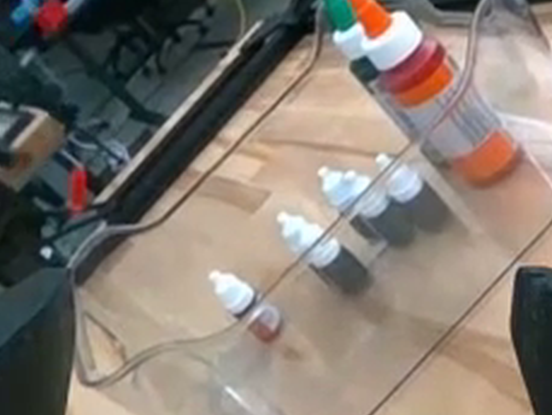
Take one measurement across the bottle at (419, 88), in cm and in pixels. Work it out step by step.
Actual size ≈ 3.1 cm
Opposite edges: (401, 103), (452, 62)
Apparent size = √((452 − 401)² + (103 − 62)²) = 65 px
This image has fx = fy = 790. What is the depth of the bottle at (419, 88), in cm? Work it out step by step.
Distance = focal length × actual size / apparent size = 790 × 3.1 / 65 = 37.7 cm
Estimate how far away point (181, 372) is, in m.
0.33
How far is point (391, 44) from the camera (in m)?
0.37
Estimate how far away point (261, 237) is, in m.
0.55
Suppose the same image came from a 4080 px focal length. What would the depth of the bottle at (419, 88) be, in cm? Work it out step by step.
Distance = focal length × actual size / apparent size = 4080 × 3.1 / 65 = 194.6 cm
